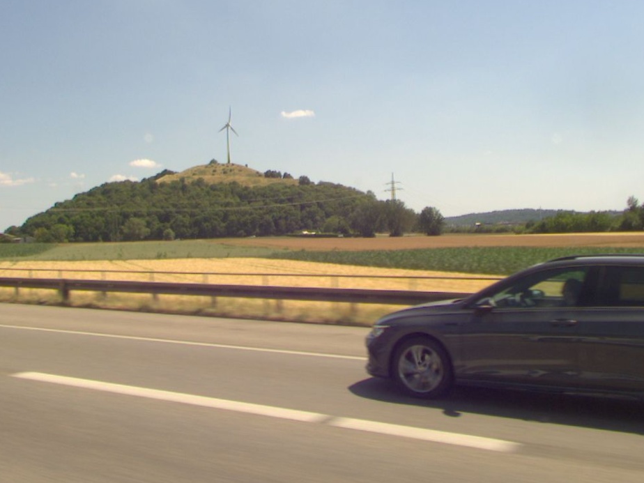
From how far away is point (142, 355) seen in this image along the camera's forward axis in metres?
9.96

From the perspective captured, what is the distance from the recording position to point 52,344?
1104 cm

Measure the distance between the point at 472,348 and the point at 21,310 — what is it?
14101 mm

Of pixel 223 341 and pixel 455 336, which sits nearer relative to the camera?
pixel 455 336

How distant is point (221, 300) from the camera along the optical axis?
682 inches

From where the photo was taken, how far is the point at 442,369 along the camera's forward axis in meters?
7.06

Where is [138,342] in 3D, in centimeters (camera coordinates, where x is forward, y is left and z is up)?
(1144, 310, -164)

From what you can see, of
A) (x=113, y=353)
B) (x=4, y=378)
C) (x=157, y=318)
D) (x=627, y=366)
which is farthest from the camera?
(x=157, y=318)

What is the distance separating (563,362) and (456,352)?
1026mm

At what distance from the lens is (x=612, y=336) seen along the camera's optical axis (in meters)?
6.18

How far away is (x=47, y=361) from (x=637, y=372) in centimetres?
740

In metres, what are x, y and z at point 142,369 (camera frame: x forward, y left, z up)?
(8.87, 2.35, -1.60)

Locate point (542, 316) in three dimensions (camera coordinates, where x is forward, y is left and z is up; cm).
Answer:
(663, -211, -69)

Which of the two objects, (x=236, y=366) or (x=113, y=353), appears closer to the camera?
(x=236, y=366)

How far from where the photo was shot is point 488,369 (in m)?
6.78

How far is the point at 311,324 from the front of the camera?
1484 centimetres

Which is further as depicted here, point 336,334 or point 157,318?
point 157,318

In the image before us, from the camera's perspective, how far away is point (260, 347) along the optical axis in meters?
11.0

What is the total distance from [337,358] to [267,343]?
211 cm

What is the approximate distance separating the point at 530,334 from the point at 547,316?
244 mm

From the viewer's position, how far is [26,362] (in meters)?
9.22

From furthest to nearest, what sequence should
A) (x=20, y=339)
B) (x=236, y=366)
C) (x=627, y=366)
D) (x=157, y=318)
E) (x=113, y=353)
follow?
(x=157, y=318)
(x=20, y=339)
(x=113, y=353)
(x=236, y=366)
(x=627, y=366)

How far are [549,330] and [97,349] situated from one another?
23.2 ft
